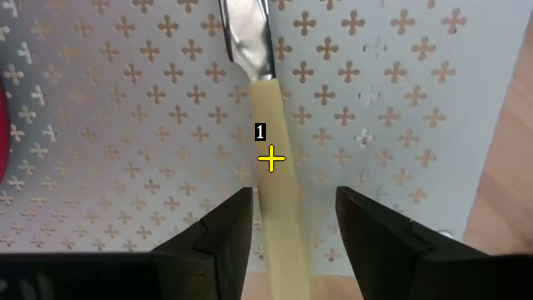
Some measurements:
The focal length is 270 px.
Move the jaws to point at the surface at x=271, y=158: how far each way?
Left by 9 millimetres, then up by 16 millimetres
